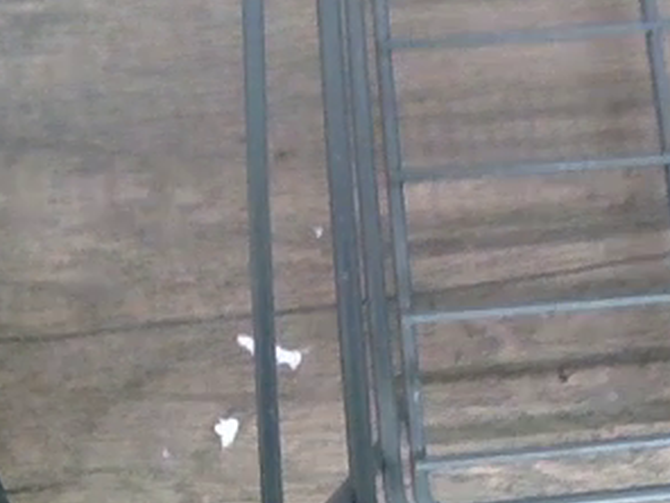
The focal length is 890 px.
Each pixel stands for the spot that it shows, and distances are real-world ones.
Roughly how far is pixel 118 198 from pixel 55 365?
0.040m

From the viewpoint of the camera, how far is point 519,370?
201mm

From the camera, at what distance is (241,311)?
0.205m

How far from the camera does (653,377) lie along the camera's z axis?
0.655 feet

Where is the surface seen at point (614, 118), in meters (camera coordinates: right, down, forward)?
(0.068, -0.032, 0.208)

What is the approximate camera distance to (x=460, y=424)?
0.656 ft

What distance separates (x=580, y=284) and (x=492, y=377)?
0.098ft

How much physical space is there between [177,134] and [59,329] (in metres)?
0.051

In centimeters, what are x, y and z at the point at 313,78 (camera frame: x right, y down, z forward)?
(-0.5, -4.1, 21.1)

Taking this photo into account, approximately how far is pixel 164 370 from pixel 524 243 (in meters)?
0.087

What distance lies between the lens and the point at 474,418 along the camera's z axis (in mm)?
200

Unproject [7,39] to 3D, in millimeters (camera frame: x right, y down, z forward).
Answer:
(-77, -50, 215)

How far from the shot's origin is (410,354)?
0.663 ft

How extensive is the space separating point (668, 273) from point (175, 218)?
4.55 inches

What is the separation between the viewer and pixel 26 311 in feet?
0.677

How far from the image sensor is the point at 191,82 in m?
0.212

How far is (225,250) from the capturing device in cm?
20.7

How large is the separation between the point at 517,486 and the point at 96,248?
10.9cm
